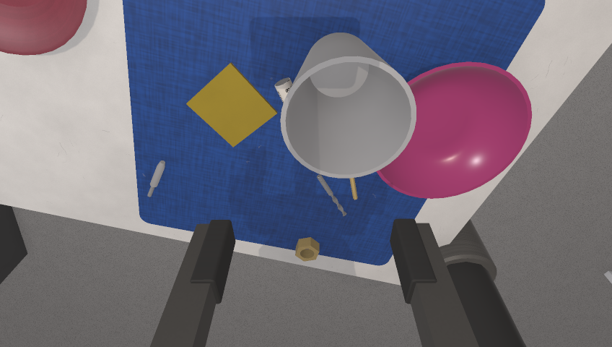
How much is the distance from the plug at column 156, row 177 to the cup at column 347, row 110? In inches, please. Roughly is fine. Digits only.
8
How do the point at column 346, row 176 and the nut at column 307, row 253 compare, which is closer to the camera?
point at column 346, row 176
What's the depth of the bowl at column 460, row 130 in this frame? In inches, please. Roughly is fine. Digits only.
12
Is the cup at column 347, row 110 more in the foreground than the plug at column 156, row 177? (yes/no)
Yes.
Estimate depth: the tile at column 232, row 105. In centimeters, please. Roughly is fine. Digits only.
29
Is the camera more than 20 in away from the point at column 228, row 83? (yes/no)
No.
